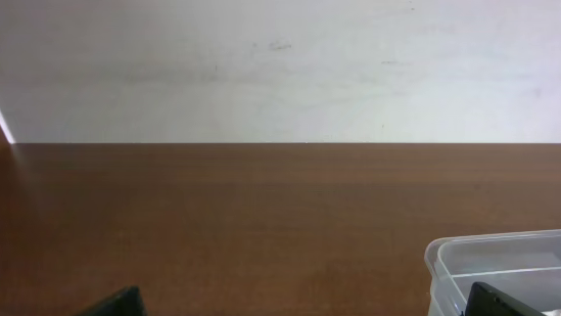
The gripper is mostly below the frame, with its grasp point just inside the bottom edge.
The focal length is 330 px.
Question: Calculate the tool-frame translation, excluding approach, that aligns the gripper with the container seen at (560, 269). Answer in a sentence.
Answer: The gripper should go 193 millimetres right and 97 millimetres down.

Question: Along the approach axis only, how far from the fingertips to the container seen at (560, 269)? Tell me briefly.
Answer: The container: 128 millimetres.

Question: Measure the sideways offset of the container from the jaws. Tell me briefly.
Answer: Maybe 193 millimetres right.

